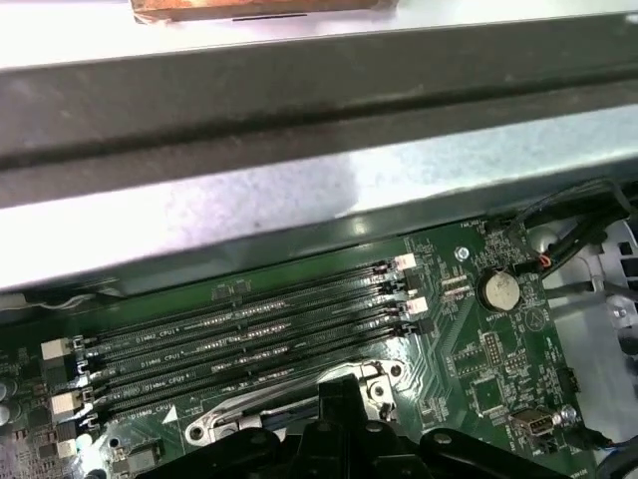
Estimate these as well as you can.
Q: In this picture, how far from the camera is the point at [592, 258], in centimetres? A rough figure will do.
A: 25
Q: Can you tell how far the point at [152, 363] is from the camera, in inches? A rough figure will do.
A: 7
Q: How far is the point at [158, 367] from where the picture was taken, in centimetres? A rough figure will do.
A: 17
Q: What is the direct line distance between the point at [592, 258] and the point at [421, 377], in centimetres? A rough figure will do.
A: 15
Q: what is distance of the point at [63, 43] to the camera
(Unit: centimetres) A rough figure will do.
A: 20
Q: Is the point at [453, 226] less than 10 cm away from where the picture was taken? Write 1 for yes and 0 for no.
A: 0
